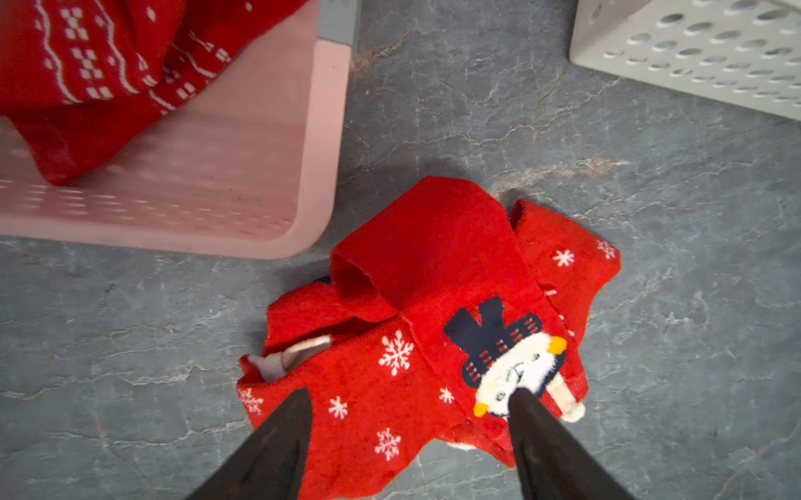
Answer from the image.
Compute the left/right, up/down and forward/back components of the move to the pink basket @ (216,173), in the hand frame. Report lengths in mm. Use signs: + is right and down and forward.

(-106, -51, 97)

